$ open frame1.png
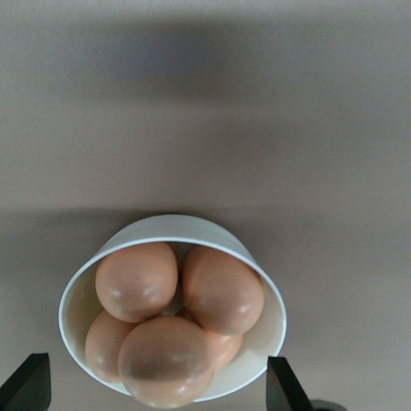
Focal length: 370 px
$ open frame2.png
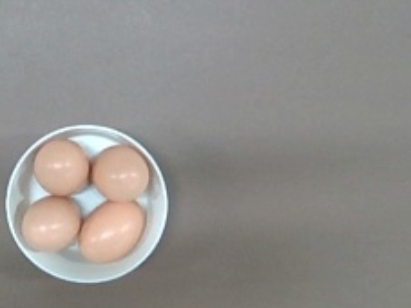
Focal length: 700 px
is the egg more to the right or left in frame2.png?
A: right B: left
B
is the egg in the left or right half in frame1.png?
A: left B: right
A
